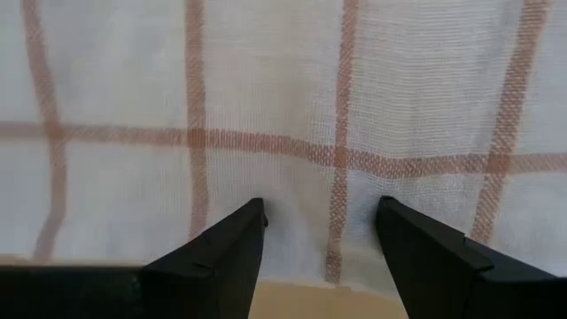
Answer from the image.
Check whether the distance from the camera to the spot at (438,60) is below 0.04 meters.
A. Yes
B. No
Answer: B. No
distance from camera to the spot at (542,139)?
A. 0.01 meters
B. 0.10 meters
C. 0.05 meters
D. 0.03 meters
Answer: B. 0.10 meters
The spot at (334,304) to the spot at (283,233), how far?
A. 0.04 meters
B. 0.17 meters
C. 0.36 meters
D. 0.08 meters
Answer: A. 0.04 meters
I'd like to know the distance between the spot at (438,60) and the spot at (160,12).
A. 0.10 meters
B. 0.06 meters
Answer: A. 0.10 meters
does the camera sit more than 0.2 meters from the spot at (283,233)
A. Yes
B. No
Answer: B. No
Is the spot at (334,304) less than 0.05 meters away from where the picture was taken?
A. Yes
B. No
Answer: B. No
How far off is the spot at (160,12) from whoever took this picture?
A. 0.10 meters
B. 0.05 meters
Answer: A. 0.10 meters
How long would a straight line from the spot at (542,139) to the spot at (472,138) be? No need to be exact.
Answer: 0.02 meters.
